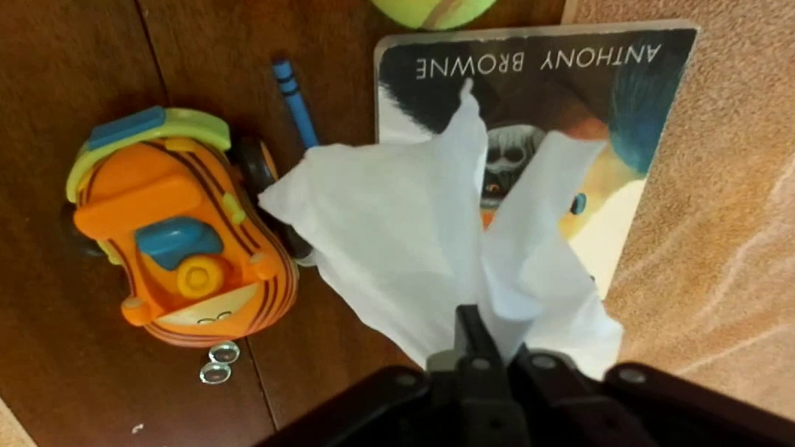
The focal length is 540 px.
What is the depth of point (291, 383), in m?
0.396
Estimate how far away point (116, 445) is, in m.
0.394
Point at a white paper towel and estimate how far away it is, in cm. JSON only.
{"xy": [473, 267], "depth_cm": 15.4}
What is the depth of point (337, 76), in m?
0.258
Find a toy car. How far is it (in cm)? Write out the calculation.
Location: (163, 214)
Endpoints: (134, 114), (230, 339)
Apparent size = sqrt((230 - 134)^2 + (339 - 114)^2) = 245 px
Actual size: about 11.3 cm
Distance from the camera = focal length * actual size / apparent size = 540 * 11.3 / 245 = 24.9 cm
